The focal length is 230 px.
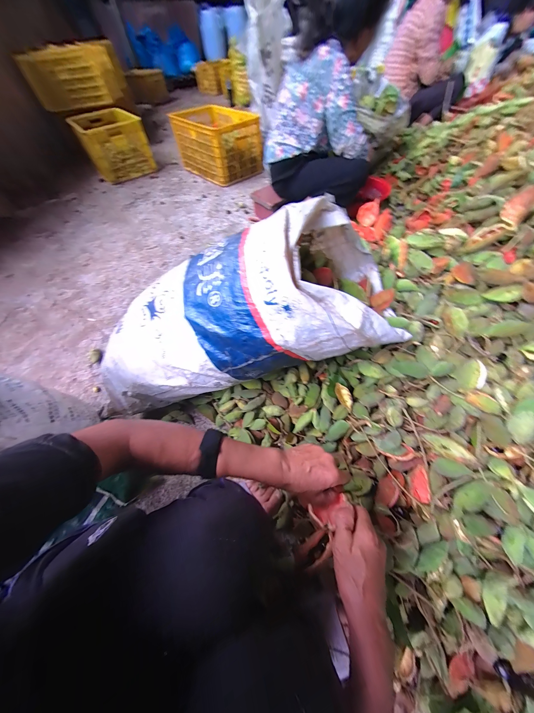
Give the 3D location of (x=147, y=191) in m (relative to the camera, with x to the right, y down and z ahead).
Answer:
(-0.895, -1.242, 1.708)

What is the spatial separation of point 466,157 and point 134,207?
2065 mm

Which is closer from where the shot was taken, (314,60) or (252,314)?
(252,314)

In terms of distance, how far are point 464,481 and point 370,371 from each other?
26.7 cm

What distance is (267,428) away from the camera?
0.62 m

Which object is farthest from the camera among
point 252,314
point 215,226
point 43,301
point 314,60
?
point 215,226

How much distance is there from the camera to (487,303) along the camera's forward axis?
56.0 centimetres

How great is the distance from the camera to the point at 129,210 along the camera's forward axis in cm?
155.2

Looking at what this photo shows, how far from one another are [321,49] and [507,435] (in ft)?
4.64

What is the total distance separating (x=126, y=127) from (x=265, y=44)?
1193 millimetres

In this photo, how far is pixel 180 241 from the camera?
1301 millimetres

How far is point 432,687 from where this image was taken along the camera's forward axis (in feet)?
1.36

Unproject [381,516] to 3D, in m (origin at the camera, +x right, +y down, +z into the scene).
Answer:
(0.240, 0.334, 0.475)

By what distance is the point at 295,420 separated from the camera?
644 millimetres

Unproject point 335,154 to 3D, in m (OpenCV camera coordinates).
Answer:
(0.308, -0.913, 1.029)

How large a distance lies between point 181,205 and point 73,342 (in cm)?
121.5

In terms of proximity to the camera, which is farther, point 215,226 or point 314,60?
point 215,226

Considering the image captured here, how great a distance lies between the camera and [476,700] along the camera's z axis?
1.234 feet

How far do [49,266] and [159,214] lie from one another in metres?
0.70

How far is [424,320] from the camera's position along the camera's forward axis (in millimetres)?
579

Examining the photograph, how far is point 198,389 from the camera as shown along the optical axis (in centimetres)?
60.2

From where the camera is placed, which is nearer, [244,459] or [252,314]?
[244,459]

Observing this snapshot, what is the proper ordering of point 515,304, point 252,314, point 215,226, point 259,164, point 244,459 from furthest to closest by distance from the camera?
point 259,164 > point 215,226 > point 515,304 > point 252,314 > point 244,459
